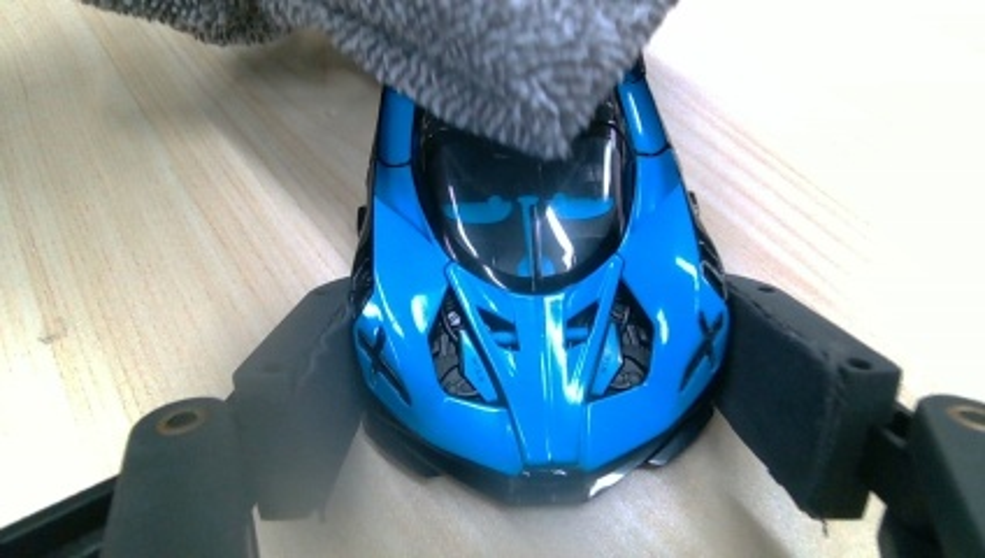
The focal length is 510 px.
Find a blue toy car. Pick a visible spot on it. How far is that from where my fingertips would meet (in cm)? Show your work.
Where the fingertips would meet: at (531, 307), depth ≈ 11.2 cm
Blue toy car: at (542, 312), depth ≈ 7.6 cm
Ahead = object depth − fingertip depth = 7.6 − 11.2 = -3.6 cm
Right of the fingertips ≈ -0.1 cm
Down from the fingertips ≈ -0.1 cm
Total distance = √(ahead² + right² + down²) = √((-3.6)² + (-0.1)² + (-0.1)²) = 3.6 cm
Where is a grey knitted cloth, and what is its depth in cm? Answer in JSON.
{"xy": [530, 66], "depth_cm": 8.3}
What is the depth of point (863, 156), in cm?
13.6
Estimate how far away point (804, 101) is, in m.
0.146
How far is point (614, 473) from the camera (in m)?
0.081
